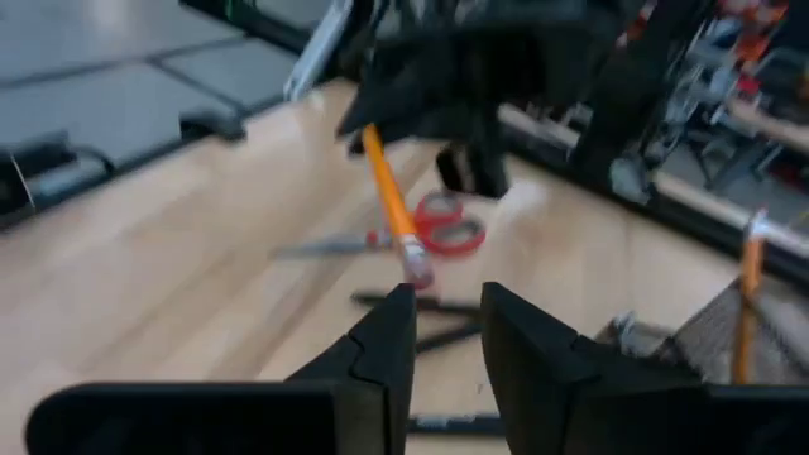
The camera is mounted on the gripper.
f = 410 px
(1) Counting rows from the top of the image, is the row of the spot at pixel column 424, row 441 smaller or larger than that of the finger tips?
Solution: The row number is larger for the spot at pixel column 424, row 441.
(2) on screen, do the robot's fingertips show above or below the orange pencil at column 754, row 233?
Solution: The robot's fingertips appear below the orange pencil at column 754, row 233 in the picture.
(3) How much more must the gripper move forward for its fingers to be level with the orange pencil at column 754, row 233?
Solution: Moving straight along its axis, the tool tip reaches the level of the orange pencil at column 754, row 233 after 14.8 cm.
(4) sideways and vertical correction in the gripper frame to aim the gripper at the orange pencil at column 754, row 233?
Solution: Aligning the claw with the orange pencil at column 754, row 233 in the gripper frame takes 21.3 cm right and 3.8 cm down.
